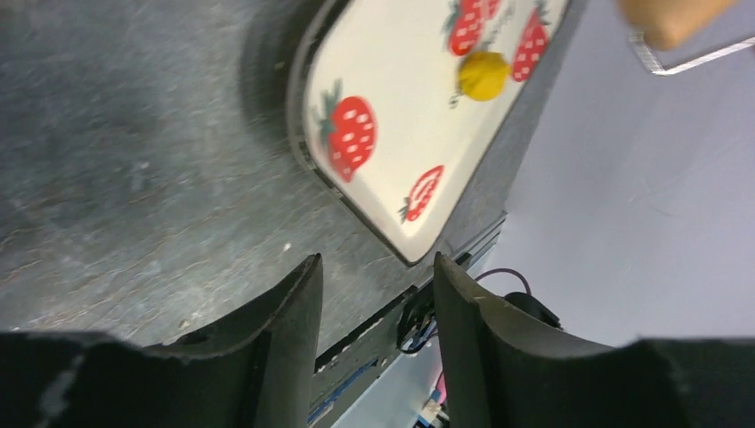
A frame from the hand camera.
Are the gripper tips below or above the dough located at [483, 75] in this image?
In the image, the gripper tips are below the dough located at [483, 75].
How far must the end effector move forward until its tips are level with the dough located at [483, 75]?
Roughly 17.9 centimetres ahead of the tips.
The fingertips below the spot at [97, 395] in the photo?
Nope.
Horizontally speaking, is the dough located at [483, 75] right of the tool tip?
Yep
